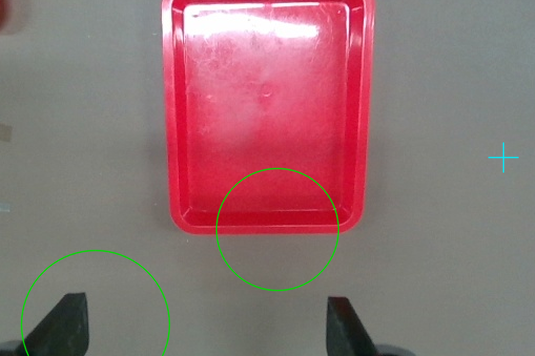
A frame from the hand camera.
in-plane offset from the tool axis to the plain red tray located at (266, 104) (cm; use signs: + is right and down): (5.3, -8.5)
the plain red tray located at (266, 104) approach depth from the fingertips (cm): 40.0
